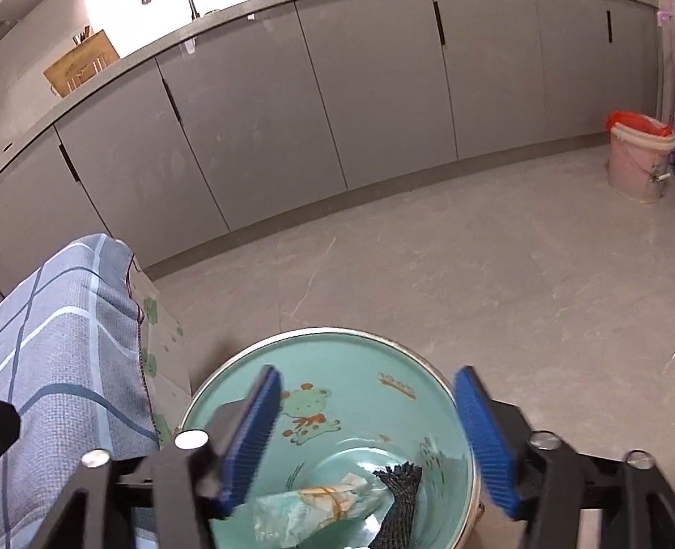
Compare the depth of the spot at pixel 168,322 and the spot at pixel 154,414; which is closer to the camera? The spot at pixel 154,414.
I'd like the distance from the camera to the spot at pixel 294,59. Around 0.858 meters.
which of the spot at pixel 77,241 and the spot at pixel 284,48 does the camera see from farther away The spot at pixel 284,48, I'd say.
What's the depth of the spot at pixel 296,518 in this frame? Somewhere near 0.264 meters.
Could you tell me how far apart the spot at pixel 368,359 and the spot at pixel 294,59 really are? Just about 0.908 meters.
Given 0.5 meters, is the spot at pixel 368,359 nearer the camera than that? yes
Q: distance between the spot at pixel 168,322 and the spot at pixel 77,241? About 0.244 meters.
